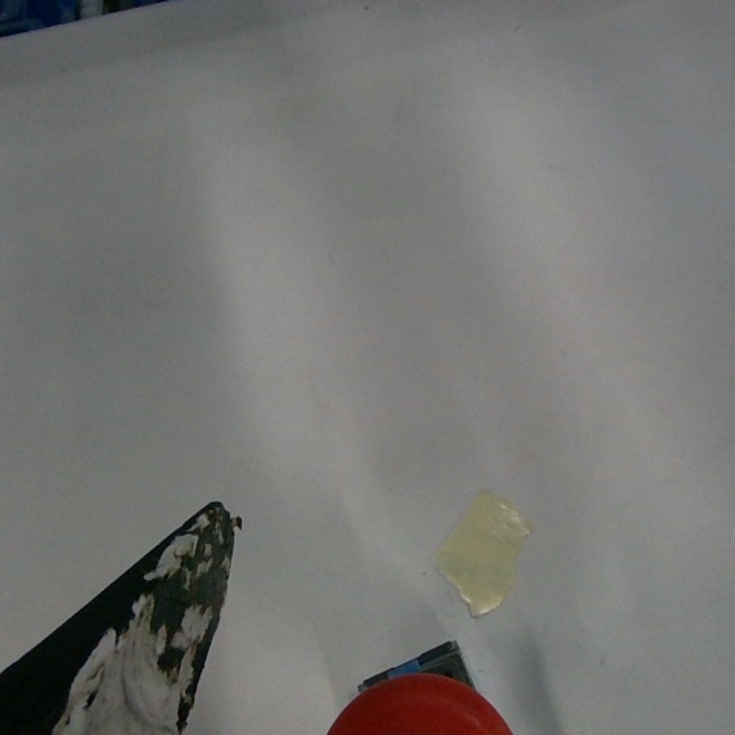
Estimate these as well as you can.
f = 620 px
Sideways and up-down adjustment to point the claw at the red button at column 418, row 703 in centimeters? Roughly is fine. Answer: Left: 1 cm, down: 4 cm
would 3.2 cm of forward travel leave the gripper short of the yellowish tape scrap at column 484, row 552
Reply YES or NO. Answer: YES
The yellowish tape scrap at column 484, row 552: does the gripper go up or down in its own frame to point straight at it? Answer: Down
